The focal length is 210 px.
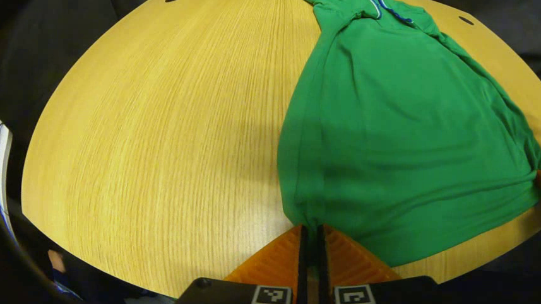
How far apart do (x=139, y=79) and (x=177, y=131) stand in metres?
0.125

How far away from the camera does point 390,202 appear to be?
131 millimetres

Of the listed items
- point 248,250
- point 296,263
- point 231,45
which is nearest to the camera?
point 296,263

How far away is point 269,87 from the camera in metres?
0.183

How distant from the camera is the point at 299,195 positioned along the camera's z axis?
0.140 metres

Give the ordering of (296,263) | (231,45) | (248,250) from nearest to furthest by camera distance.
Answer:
(296,263) → (248,250) → (231,45)

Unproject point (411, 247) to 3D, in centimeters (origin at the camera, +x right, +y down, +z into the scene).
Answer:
(10.9, 9.2, 11.7)

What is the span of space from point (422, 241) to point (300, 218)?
0.356 ft

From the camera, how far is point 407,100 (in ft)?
0.551

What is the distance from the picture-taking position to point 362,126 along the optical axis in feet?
0.525

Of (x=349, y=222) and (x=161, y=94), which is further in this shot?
(x=161, y=94)

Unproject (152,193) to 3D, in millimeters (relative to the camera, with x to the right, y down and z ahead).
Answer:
(-100, 41, 146)

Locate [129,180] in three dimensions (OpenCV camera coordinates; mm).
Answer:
(-129, 31, 150)

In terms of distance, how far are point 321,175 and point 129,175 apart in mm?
168

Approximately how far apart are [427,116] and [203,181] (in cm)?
22.4

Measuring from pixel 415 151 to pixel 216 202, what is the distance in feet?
0.567

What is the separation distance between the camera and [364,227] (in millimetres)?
129

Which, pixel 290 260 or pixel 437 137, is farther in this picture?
pixel 437 137

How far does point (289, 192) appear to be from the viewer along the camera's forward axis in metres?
0.142

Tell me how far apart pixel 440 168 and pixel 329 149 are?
0.369 ft

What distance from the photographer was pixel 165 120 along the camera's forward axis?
0.566 feet

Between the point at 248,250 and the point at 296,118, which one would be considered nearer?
the point at 248,250

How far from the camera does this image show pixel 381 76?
0.591 feet
